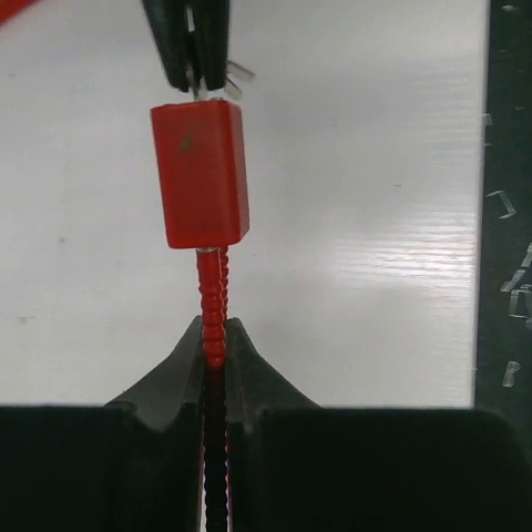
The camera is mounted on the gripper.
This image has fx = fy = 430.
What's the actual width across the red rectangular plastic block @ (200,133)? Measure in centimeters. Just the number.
1.9
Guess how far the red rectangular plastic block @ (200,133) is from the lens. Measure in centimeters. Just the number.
9.1
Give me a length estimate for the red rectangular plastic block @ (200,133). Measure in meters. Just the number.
0.031
